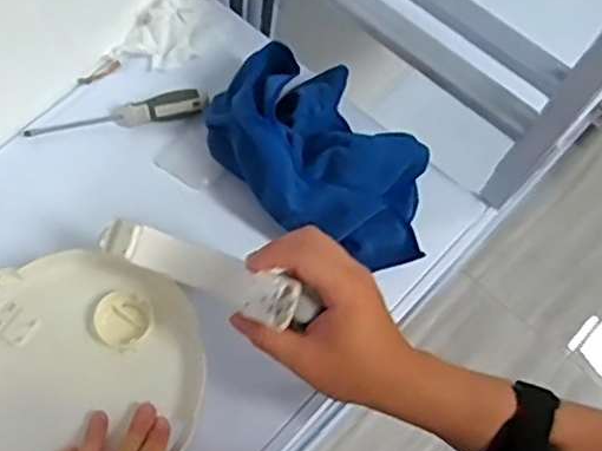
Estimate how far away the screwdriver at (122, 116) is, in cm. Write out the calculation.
Opposite edges: (22, 136), (207, 98)
Actual span across the line of sight ≈ 19.1 cm
Span in the image = sqrt((207 - 22)^2 + (136 - 98)^2) = 189 px
Focal length ≈ 700 px
Distance from the camera = focal length * actual span / span in the image = 700 * 19.1 / 189 = 70.7 cm
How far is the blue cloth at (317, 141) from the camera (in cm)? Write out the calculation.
Opposite edges: (238, 71), (423, 257)
Actual span across the line of sight ≈ 24.2 cm
Span in the image = sqrt((423 - 238)^2 + (257 - 71)^2) = 262 px
Distance from the camera = focal length * actual span / span in the image = 700 * 24.2 / 262 = 64.7 cm
